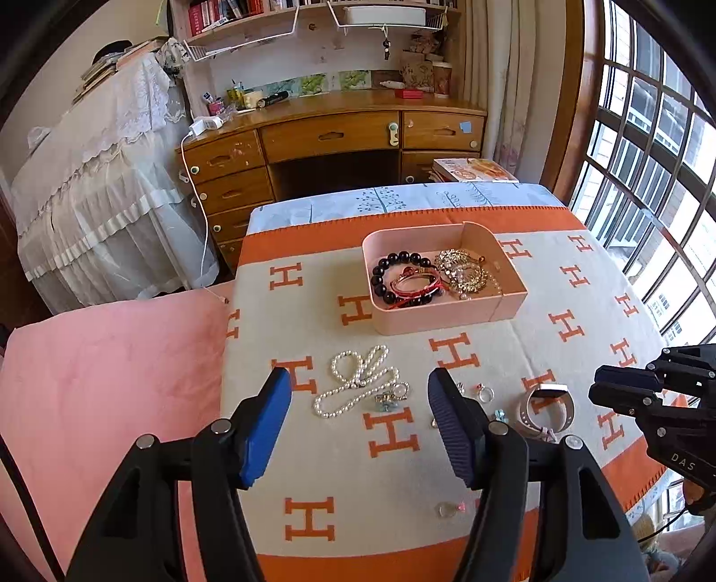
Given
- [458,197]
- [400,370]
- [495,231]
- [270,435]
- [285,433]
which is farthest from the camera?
[458,197]

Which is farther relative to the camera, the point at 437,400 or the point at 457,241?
the point at 457,241

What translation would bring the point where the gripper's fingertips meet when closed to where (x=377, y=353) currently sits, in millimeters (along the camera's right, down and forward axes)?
(23, 18, 159)

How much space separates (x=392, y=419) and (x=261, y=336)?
177mm

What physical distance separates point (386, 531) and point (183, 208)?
1262 millimetres

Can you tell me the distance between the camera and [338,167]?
1041 mm

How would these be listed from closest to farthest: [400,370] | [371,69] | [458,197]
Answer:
[400,370], [458,197], [371,69]

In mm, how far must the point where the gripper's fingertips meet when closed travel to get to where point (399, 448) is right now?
143

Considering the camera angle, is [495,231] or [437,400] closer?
[437,400]

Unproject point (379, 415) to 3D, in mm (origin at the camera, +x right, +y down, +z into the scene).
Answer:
(22, 106, 248)

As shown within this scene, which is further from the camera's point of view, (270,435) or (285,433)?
(285,433)

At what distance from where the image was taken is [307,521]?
18.7 centimetres

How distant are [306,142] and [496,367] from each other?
920mm

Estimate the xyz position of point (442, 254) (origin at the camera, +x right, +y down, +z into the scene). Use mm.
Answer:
(115, -66, 352)

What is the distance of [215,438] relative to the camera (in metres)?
0.068

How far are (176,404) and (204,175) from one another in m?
0.858

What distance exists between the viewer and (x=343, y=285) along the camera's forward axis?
13.84 inches

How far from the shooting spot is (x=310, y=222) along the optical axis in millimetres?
444

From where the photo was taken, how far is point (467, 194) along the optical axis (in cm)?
47.8

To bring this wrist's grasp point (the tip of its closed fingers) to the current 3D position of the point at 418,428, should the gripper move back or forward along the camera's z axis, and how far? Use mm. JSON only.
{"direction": "forward", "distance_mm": 106}

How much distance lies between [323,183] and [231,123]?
1.608 ft

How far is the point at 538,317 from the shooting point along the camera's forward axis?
0.297 m

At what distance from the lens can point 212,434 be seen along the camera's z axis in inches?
2.73

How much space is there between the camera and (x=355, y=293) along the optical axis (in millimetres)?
341

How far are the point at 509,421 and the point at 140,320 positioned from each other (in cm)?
72.5

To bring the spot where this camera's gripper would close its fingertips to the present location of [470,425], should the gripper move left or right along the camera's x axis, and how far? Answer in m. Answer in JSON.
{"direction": "right", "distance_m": 0.036}

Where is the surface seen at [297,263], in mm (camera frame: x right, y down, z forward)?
(-84, -57, 381)
